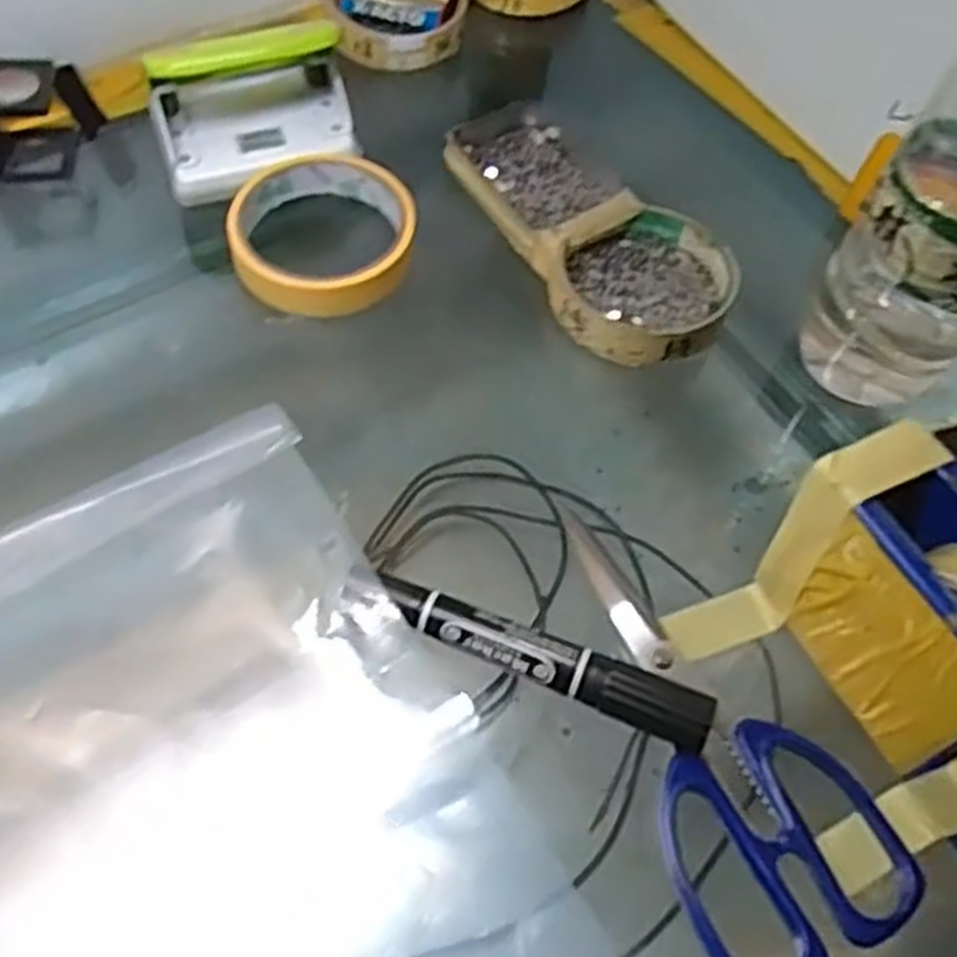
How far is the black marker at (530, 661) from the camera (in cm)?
35.9
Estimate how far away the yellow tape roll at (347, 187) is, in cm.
48.2
